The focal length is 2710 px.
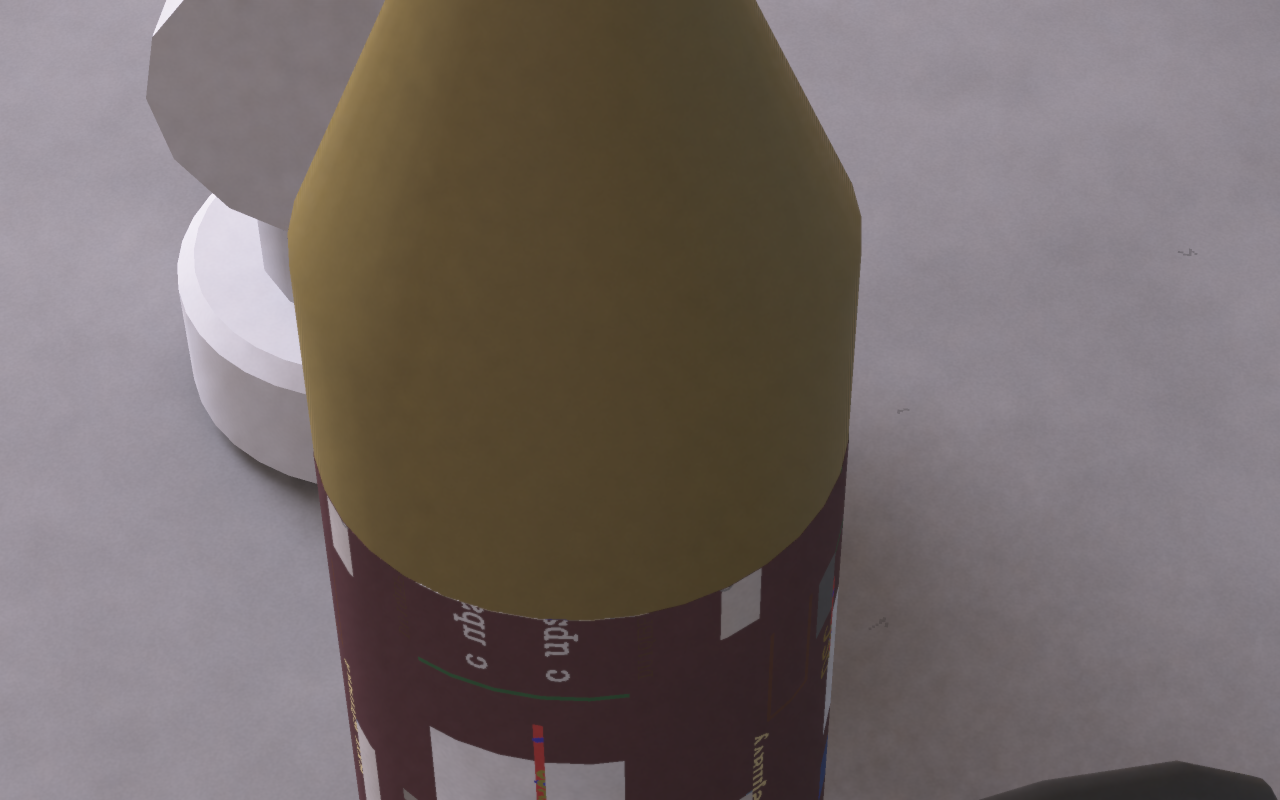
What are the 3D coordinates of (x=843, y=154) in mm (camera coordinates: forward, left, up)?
(656, -49, 59)

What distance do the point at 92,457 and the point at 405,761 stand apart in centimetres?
21.1

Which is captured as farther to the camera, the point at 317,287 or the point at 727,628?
the point at 727,628

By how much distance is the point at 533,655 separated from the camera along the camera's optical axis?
36.4cm

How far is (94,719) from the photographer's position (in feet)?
1.76

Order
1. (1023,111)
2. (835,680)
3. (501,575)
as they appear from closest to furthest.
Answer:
(501,575) < (835,680) < (1023,111)

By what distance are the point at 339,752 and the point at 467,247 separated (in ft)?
0.74

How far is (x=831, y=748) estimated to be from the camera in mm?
530

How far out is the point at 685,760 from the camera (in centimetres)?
38.4

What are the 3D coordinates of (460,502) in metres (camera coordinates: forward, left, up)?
(0.346, 0.023, -0.013)

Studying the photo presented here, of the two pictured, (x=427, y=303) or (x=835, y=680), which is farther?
(x=835, y=680)

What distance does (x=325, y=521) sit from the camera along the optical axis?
38.4 centimetres

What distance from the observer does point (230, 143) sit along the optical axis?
519mm

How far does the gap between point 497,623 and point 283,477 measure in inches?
9.00

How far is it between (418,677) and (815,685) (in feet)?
0.20

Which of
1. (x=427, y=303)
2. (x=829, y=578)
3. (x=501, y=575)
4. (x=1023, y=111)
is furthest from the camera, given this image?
(x=1023, y=111)

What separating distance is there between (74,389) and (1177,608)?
244mm

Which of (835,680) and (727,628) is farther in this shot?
(835,680)

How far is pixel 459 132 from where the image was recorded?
32.2cm

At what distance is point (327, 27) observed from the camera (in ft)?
1.63

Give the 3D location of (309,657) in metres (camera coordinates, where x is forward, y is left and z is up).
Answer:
(0.547, 0.067, -0.052)

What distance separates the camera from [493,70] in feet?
1.04

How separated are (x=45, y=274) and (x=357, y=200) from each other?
30.9cm
